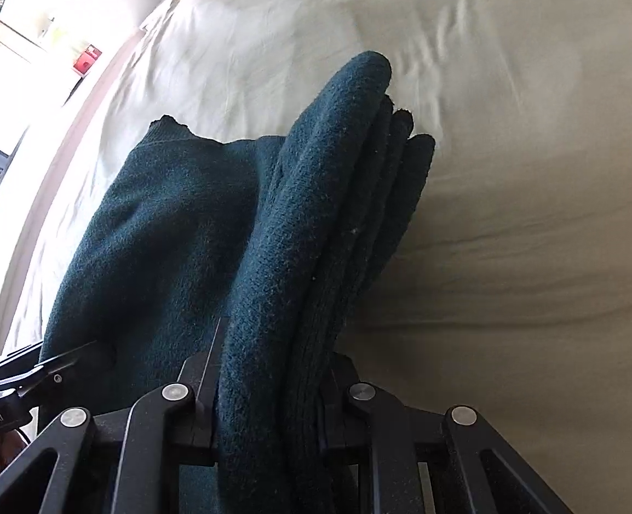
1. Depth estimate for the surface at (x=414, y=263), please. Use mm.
194 millimetres
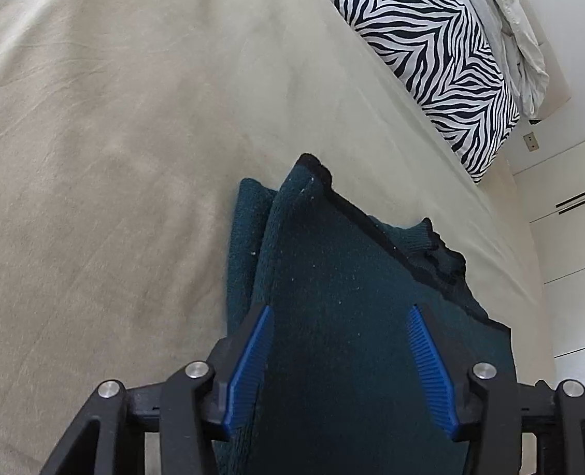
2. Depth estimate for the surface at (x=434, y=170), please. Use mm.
482 millimetres
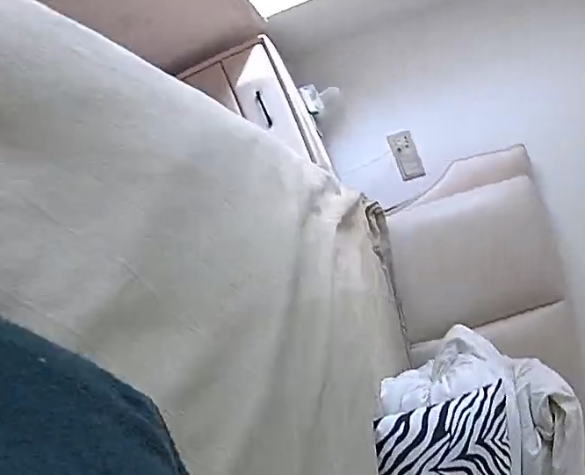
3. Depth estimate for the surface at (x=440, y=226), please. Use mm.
1792 millimetres
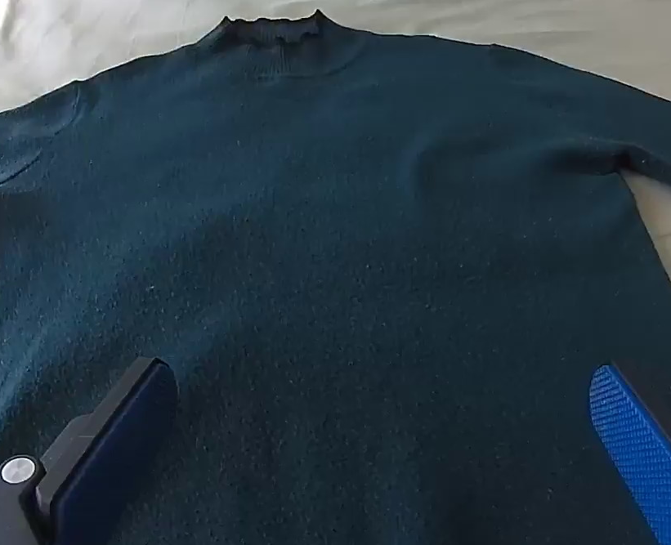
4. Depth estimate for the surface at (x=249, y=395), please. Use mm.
238 millimetres
